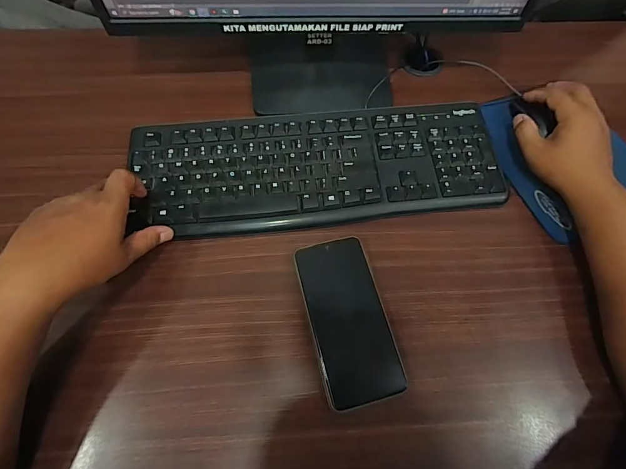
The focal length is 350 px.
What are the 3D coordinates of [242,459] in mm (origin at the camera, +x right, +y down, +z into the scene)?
(-63, 202, 313)

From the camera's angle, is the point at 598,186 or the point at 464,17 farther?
the point at 464,17

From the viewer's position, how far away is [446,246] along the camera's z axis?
393 mm

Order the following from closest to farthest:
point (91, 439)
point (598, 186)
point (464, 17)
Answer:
1. point (91, 439)
2. point (598, 186)
3. point (464, 17)

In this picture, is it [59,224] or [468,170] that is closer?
[59,224]

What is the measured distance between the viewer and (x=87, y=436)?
12.52 inches

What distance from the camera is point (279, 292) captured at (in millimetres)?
363

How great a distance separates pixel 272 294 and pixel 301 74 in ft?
1.005

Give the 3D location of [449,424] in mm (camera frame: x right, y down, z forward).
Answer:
(129, 179, 325)

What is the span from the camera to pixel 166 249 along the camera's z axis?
0.385m

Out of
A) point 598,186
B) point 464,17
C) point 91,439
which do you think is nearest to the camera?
point 91,439

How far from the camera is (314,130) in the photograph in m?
0.430

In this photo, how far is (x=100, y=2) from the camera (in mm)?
381

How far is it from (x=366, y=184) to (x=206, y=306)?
22.0 centimetres

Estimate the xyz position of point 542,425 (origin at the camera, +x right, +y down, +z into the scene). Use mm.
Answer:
(216, 180, 323)

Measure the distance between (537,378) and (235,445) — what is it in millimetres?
298

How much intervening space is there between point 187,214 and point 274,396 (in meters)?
0.210

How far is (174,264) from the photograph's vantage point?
378mm

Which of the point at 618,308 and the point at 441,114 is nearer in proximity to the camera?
the point at 618,308

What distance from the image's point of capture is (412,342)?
0.350 meters

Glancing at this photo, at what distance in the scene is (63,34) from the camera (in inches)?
21.29

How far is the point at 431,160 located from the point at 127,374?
1.309 feet

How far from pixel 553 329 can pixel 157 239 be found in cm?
42.0
